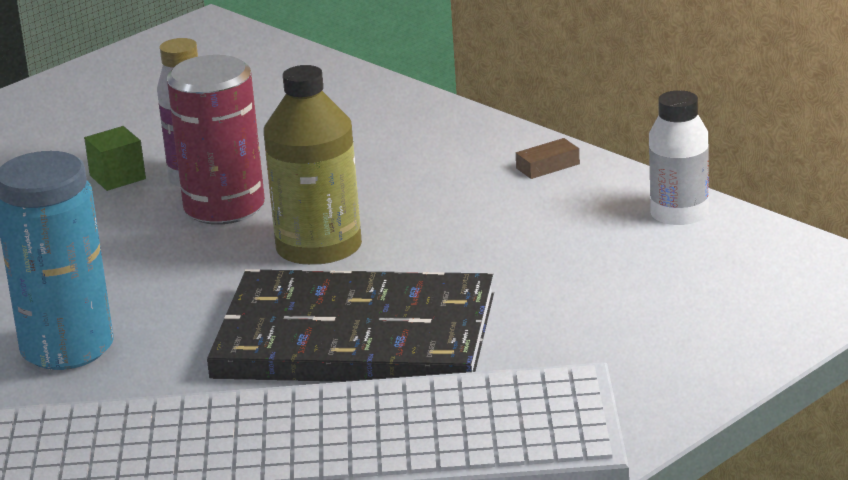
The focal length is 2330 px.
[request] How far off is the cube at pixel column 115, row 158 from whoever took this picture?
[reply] 1.92 metres, roughly.
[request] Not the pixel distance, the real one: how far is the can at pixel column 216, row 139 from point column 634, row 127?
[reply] My estimate is 0.68 metres.
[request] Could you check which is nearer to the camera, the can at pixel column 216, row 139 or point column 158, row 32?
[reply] The can at pixel column 216, row 139.
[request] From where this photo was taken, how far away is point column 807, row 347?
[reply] I'd estimate 1.64 metres.
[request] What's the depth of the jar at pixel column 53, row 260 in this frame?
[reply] Somewhere near 1.63 metres.
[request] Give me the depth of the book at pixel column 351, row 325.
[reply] It's roughly 1.67 metres from the lens.
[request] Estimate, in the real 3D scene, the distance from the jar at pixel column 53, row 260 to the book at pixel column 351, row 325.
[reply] It's about 0.22 metres.
